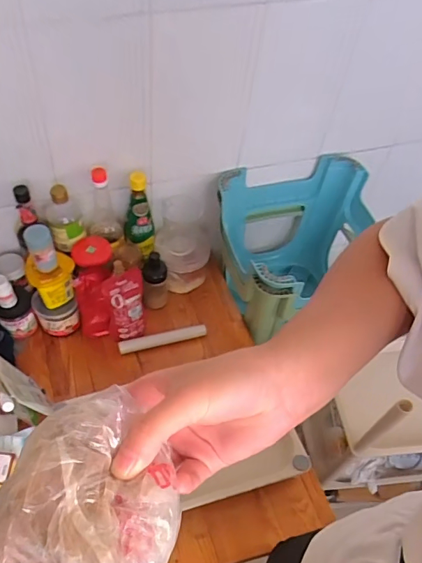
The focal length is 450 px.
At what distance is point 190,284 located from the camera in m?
1.140

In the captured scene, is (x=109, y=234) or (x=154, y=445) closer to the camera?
(x=154, y=445)

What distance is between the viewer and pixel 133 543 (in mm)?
174

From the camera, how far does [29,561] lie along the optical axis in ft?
0.504

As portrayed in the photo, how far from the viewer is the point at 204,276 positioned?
45.94 inches

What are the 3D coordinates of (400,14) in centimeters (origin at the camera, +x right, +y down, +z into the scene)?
(36.0, -48.3, 113.0)

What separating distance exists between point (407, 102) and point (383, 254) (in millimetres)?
1252

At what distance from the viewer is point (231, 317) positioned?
43.34 inches

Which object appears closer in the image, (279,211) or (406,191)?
(279,211)

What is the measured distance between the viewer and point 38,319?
986mm

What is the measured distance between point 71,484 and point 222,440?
0.110 meters

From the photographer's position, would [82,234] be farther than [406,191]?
No

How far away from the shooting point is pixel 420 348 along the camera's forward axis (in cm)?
34.1

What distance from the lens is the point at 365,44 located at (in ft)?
4.088

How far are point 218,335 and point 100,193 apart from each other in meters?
0.395

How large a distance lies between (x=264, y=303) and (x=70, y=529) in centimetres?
85.2

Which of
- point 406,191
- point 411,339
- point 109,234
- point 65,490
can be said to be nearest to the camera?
point 65,490

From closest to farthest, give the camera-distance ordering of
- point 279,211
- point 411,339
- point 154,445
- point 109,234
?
point 154,445 → point 411,339 → point 109,234 → point 279,211

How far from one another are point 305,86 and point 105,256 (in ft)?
2.250

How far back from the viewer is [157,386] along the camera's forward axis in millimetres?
272

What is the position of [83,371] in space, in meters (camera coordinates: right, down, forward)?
(-0.282, 0.202, 0.942)

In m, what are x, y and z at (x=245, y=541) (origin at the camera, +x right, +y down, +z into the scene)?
(0.064, 0.473, 0.725)

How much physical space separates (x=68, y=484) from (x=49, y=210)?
2.834 ft
